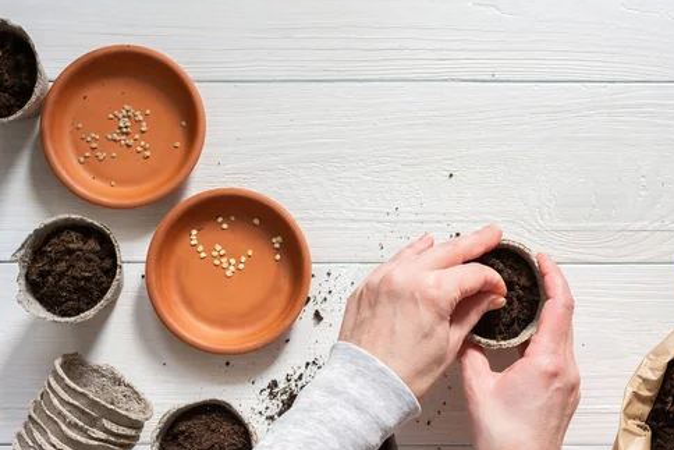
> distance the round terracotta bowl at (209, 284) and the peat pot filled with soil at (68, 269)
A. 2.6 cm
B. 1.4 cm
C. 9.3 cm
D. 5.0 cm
C. 9.3 cm
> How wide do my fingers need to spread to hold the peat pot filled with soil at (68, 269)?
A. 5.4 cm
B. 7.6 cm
B. 7.6 cm
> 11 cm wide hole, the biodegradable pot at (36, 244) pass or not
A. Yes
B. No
A. Yes
